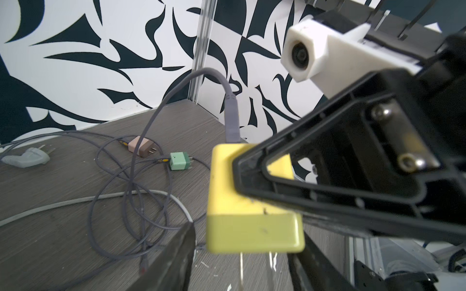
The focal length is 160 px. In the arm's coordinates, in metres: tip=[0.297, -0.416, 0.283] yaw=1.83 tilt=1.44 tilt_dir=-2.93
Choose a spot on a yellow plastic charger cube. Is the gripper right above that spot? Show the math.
Yellow plastic charger cube: at (252, 226)
Spot straight below the gripper: (237, 232)
Gap right in the image ≈ -0.004 m
Gap up in the image ≈ -0.014 m (measured in the arm's xy plane; from this camera angle, the point appears above the landing spot)
Image right, in the arm's axes = (cos(yaw), sin(yaw)) = (cos(1.83), sin(1.83)) = (-0.256, 0.967)
Image up, in the arm's axes = (-sin(yaw), cos(yaw)) = (-0.967, -0.256)
Move = gap right · image right + gap up · image up = -0.004 · (-0.256, 0.967) + (-0.014) · (-0.967, -0.256) = (0.015, 0.000) m
Target = tip + move = (0.297, -0.416) + (0.015, 0.000) = (0.312, -0.416) m
Length of the move = √(0.015² + 0.000²) = 0.015 m
Lined up (within 0.02 m)? 0.015 < 0.02, so yes
